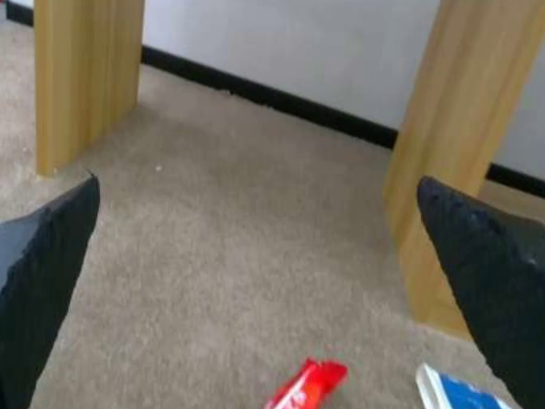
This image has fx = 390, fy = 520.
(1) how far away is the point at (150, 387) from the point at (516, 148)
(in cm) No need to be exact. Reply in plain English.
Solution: approx 119 centimetres
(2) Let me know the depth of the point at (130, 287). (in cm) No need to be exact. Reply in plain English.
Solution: 54 centimetres from the camera.
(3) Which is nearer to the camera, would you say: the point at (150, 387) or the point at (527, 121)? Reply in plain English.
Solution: The point at (150, 387), it seems.
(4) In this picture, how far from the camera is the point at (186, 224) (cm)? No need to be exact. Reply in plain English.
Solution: 69 centimetres.
